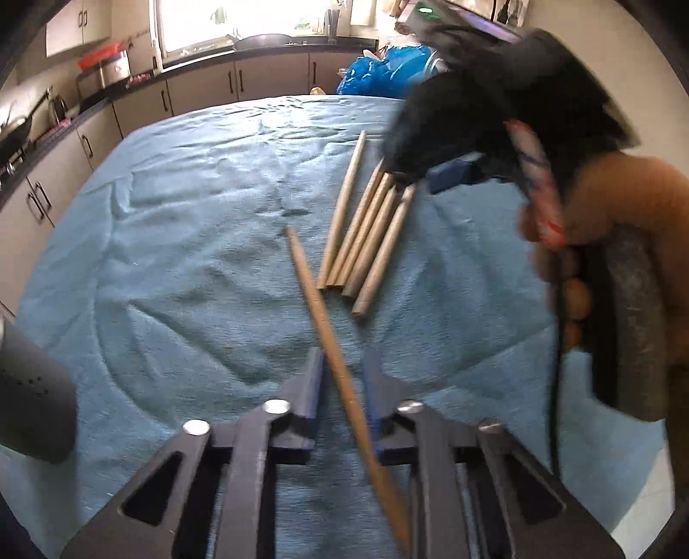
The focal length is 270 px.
Prompt: Estimate how far from the lens the spot at column 141, row 272 is. In inches, please.
Response: around 5.9 inches

Prompt: Does the camera see the spot at column 202, row 189 from a shorter distance than the single long wooden chopstick seen at column 319, row 310? (Y/N)
Response: N

Prompt: How far does the camera sit from the blue towel seen at column 172, row 241, in inches?
Response: around 6.6 inches

